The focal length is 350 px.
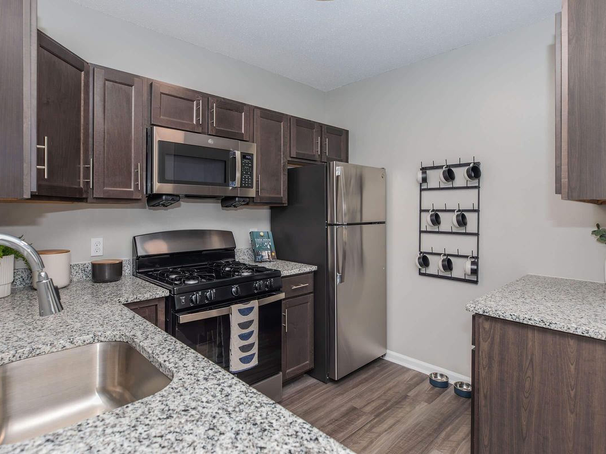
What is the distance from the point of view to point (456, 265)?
9.27ft

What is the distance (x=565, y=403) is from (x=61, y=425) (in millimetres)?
1851

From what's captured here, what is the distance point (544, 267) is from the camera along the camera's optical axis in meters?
2.43

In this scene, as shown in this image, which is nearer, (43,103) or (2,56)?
(2,56)

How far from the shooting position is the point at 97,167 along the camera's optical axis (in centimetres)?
200

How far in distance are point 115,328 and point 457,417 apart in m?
2.19

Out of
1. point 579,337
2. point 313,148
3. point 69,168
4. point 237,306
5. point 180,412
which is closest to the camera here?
point 180,412

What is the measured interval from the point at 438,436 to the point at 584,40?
2215 mm

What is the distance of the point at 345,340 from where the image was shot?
2.82 m

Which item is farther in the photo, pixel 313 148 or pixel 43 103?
pixel 313 148

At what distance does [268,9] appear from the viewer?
2270 mm

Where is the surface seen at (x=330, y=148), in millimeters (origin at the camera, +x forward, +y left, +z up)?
(3368, -262, 741)

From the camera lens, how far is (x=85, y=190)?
1964mm

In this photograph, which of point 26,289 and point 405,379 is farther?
point 405,379

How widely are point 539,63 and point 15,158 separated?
3.00 meters

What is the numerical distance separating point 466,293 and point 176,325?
2133 mm

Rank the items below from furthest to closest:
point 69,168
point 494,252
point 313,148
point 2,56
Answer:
1. point 313,148
2. point 494,252
3. point 69,168
4. point 2,56

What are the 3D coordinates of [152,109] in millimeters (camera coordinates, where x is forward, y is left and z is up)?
(2221, 957, 748)

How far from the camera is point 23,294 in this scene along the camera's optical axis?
1812 mm

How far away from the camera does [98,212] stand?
2331 mm

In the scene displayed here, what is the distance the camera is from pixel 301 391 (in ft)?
8.75

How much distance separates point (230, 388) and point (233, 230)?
89.4 inches

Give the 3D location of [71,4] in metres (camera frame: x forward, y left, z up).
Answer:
(2.15, 1.43, 1.38)
